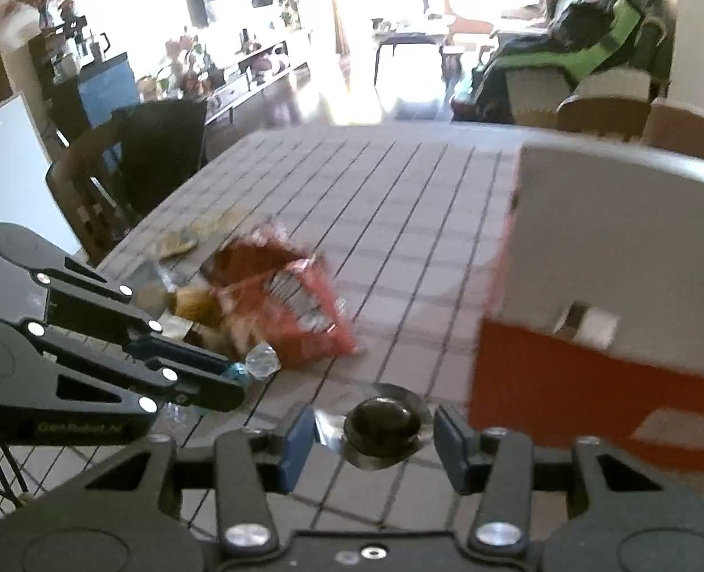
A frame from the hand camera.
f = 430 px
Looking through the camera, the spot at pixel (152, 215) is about 54.9 centimeters away.
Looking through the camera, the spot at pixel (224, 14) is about 305.0 centimeters away.
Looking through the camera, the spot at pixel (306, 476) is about 24.8 centimeters away.
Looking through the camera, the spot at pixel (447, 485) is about 23.0 centimeters away.
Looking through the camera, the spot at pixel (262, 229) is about 37.8 centimeters away.
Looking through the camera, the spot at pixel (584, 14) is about 148.1 centimeters away.
